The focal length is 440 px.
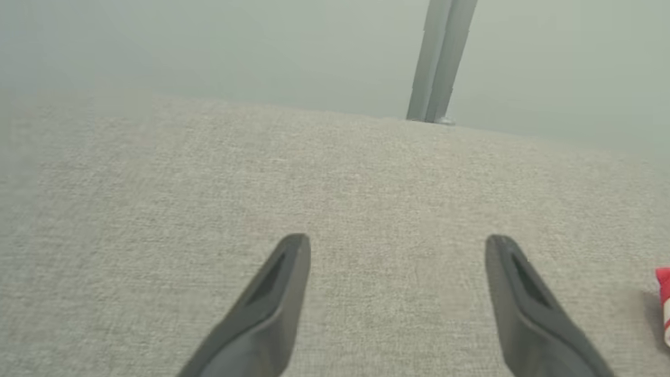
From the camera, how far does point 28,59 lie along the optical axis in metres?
0.65

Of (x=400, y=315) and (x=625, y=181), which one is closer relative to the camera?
(x=400, y=315)

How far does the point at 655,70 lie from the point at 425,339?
71.5 centimetres

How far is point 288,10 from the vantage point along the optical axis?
0.62 m

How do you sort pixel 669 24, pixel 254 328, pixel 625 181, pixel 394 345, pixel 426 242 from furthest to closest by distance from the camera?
pixel 669 24 > pixel 625 181 > pixel 426 242 > pixel 394 345 > pixel 254 328

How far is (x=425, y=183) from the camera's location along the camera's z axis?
0.978 ft

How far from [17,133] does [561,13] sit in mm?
661

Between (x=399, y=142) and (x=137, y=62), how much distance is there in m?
0.47

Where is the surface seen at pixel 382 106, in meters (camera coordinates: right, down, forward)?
(0.080, -0.129, 0.718)

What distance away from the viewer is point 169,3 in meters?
0.61

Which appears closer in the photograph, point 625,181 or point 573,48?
point 625,181

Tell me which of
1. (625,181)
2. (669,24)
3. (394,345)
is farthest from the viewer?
(669,24)

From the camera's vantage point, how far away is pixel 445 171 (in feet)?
1.03

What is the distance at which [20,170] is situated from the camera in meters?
0.27

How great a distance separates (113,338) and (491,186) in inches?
9.53

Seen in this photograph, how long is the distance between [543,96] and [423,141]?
18.04 inches

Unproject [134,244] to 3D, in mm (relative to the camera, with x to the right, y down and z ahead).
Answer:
(-96, 28, 223)

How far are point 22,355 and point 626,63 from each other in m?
0.80

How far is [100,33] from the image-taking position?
2.064ft

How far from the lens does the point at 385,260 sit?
230 mm

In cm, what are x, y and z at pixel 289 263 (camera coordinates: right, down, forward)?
(-0.9, 1.7, 9.8)

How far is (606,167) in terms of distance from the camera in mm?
359

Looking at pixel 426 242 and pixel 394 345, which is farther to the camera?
pixel 426 242
